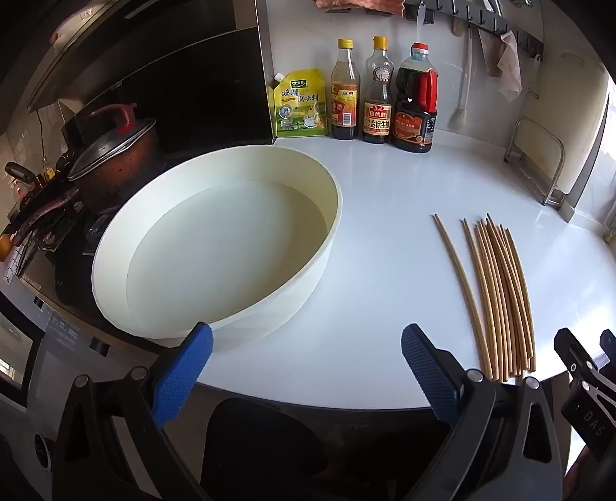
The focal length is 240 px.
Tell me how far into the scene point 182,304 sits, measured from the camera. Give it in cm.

around 21.0 cm

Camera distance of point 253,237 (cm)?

around 26.4 cm

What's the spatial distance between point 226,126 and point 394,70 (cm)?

around 41.6 cm

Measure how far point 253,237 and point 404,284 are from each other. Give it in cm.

around 17.6 cm

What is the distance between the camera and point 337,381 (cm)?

around 18.1 cm

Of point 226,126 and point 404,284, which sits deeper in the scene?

point 226,126

